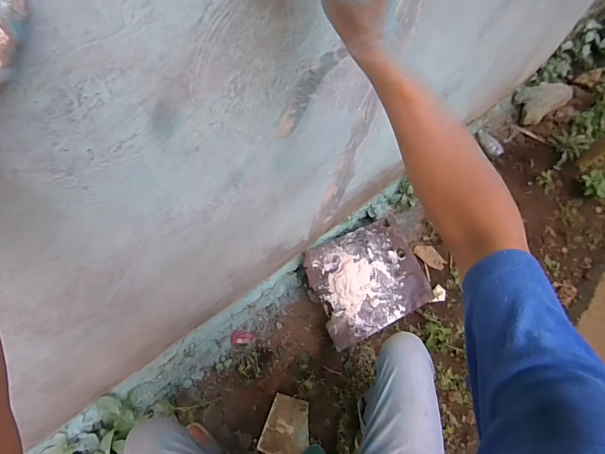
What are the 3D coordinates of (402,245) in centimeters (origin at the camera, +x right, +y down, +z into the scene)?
(37.2, 6.9, 127.2)

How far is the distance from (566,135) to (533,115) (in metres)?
0.169

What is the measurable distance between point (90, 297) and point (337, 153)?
1.918 ft

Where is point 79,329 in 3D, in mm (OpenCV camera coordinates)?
(-419, 192, 621)

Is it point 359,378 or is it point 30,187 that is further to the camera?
point 359,378

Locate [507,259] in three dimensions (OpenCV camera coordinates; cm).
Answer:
(18.3, 2.9, 30.7)

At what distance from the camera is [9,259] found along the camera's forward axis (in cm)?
40.7

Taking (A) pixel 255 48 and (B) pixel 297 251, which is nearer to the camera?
(A) pixel 255 48

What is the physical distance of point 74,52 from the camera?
29.7 centimetres

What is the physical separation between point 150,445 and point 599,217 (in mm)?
1839

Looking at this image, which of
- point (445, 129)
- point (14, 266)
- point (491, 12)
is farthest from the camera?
point (491, 12)

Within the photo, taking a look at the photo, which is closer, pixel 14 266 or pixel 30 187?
pixel 30 187

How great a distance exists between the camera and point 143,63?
1.133 feet

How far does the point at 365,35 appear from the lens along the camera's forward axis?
325 millimetres

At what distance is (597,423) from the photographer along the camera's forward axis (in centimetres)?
20.2

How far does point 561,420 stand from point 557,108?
1.911 meters

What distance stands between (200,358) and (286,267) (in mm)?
423

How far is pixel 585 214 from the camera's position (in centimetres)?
148.3

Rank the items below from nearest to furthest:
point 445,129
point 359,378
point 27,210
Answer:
point 445,129 < point 27,210 < point 359,378

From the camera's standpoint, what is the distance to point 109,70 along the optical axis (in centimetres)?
32.7

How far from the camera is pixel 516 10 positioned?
925 mm

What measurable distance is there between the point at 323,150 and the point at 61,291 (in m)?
0.547

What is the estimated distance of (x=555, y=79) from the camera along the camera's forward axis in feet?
5.765
